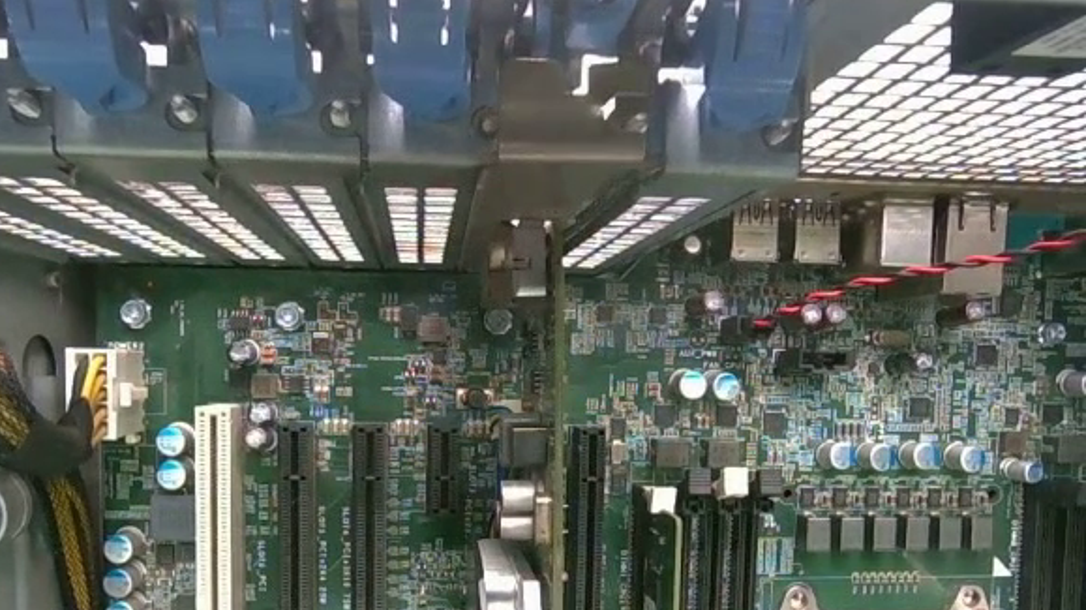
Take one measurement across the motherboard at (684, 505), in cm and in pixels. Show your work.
Physical size ≈ 27.5 cm
Edge pixels: (104, 482), (1023, 520)
Apparent size = √((1023 − 104)² + (520 − 482)²) = 920 px
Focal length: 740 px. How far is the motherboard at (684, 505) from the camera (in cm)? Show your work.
Distance = focal length × physical size / apparent size = 740 × 27.5 / 920 = 22.1 cm
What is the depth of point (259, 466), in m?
0.21
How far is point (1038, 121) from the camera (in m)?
0.14
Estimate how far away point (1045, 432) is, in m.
0.23
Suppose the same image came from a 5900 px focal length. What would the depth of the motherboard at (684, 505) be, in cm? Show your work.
Distance = focal length × physical size / apparent size = 5900 × 27.5 / 920 = 176.4 cm
